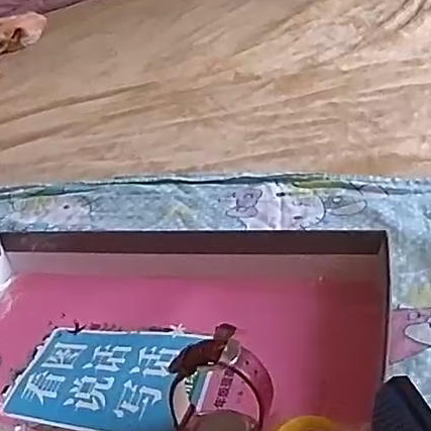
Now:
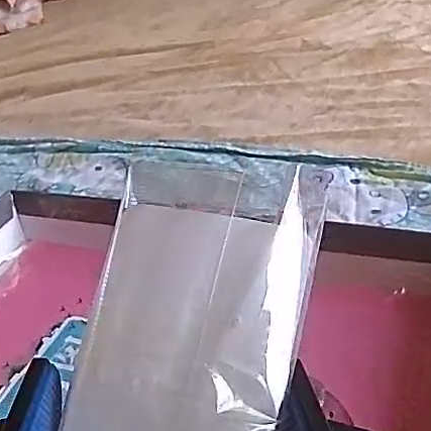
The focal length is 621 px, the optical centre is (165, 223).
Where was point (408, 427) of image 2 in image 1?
[325, 381]
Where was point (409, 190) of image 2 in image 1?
[325, 196]
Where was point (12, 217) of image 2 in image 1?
[0, 255]
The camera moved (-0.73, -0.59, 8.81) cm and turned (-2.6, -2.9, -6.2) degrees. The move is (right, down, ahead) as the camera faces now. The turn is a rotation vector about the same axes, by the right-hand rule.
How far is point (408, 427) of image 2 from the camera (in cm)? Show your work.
In image 1: (325, 381)
Lens distortion: too large to triangulate
Estimated depth ~ 24.3 cm
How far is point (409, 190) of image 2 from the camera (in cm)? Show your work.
In image 1: (325, 196)
Lens distortion: too large to triangulate
Estimated depth ~ 39.8 cm
